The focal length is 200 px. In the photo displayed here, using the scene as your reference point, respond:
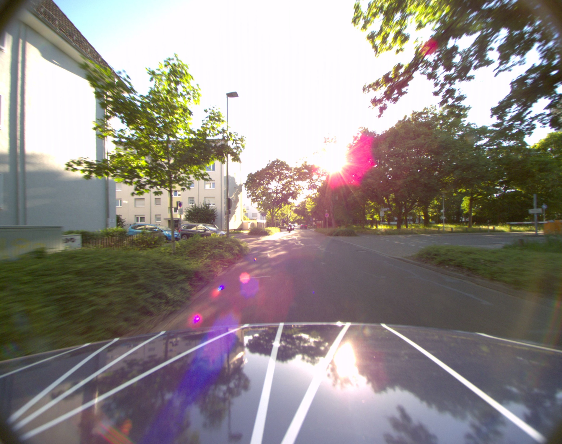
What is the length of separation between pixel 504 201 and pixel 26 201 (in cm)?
4510

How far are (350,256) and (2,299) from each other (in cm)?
1027

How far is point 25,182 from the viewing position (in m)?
8.23

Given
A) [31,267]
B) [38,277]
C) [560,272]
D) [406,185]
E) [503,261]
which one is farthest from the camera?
[406,185]

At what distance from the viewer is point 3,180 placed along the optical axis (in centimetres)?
767

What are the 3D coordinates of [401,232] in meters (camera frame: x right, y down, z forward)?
(12.85, 0.95, 21.22)

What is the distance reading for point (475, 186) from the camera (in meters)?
19.2

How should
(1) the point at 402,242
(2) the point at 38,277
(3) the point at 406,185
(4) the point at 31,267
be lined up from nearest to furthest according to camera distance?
(2) the point at 38,277 → (4) the point at 31,267 → (1) the point at 402,242 → (3) the point at 406,185

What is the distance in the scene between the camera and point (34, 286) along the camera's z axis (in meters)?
2.64

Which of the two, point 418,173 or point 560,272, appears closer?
point 560,272

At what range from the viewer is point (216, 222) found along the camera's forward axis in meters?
31.8

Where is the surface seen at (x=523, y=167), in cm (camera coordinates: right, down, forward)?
(2232, -519, 1826)

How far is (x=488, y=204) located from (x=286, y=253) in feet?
126

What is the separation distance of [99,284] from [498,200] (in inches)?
1878

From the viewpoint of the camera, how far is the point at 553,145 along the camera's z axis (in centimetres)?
2616

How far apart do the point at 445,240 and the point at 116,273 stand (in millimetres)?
19230

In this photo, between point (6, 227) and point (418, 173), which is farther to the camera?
point (418, 173)

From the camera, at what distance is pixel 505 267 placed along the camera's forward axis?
5.24 m

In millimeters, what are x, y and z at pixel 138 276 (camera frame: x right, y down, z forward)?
(-2713, 982, 3721)

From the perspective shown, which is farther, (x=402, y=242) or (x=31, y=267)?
(x=402, y=242)

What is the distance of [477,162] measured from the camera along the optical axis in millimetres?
18175

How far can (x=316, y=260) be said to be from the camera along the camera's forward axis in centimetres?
873

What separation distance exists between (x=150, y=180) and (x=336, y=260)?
7879mm
